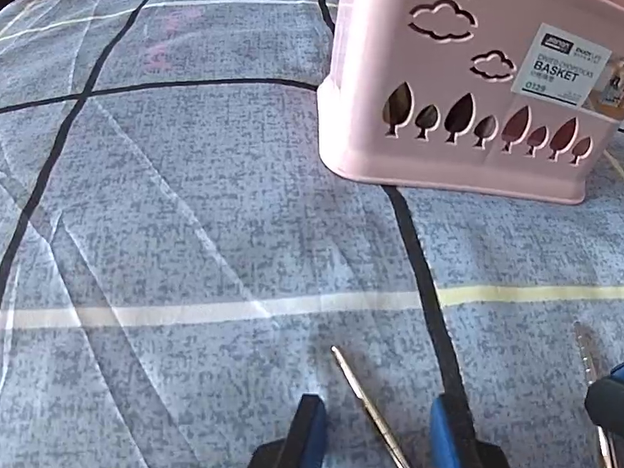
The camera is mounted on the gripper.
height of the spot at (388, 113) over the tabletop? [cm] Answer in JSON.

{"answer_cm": 2.8}

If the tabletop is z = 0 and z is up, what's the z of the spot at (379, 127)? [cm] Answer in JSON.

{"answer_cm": 2.2}

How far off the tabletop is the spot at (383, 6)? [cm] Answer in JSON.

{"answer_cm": 7.6}

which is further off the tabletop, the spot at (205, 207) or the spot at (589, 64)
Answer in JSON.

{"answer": "spot at (589, 64)"}

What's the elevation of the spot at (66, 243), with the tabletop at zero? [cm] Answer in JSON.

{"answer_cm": 0.0}

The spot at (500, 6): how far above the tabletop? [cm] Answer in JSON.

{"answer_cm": 8.6}

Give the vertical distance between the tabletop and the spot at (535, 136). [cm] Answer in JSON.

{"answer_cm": 3.0}

